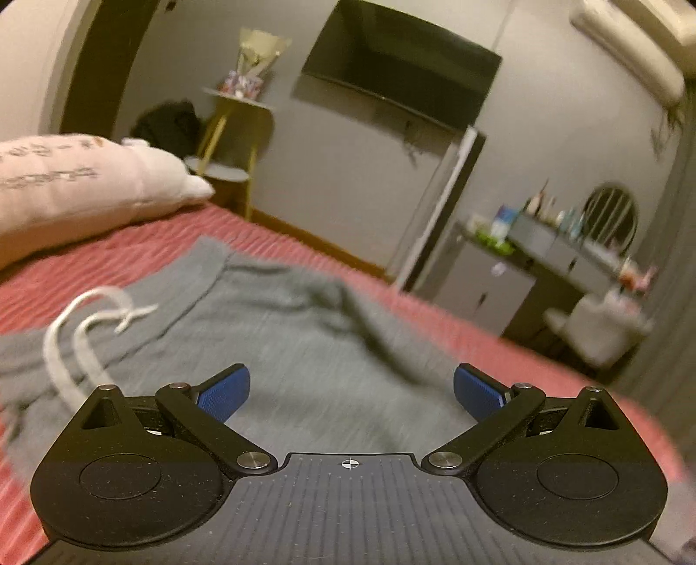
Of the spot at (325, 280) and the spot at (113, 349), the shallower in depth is the spot at (113, 349).
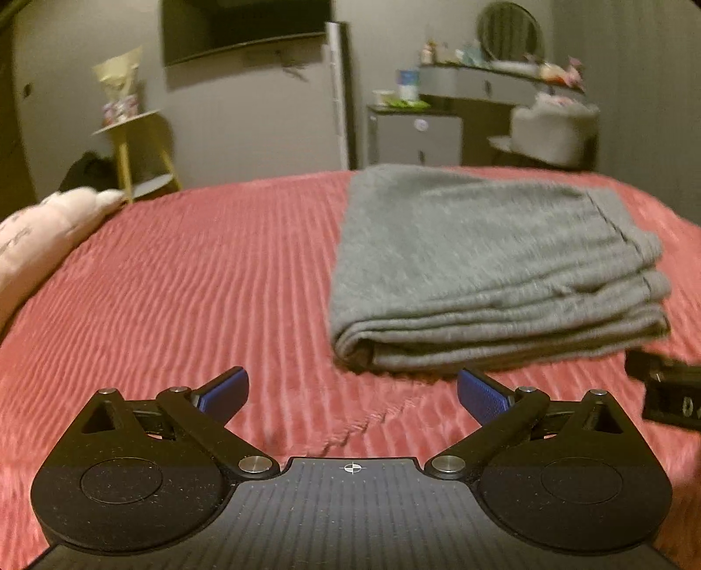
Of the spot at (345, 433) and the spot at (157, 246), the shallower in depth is the spot at (345, 433).
